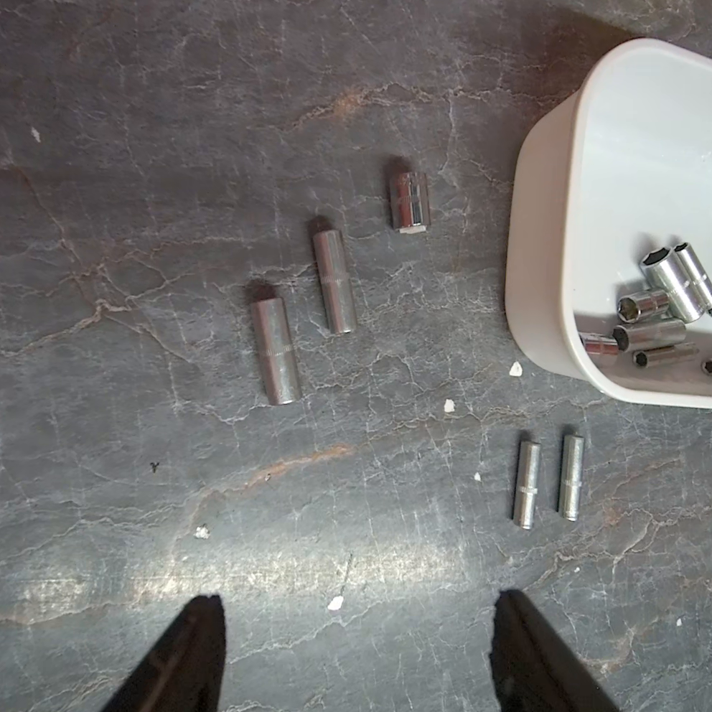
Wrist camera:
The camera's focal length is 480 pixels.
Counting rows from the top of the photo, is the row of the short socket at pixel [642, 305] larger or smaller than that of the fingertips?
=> Smaller
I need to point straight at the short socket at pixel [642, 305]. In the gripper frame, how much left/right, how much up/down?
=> Right 17.6 cm; down 2.7 cm
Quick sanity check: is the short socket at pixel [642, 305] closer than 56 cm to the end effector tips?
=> Yep
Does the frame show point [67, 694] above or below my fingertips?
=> Below
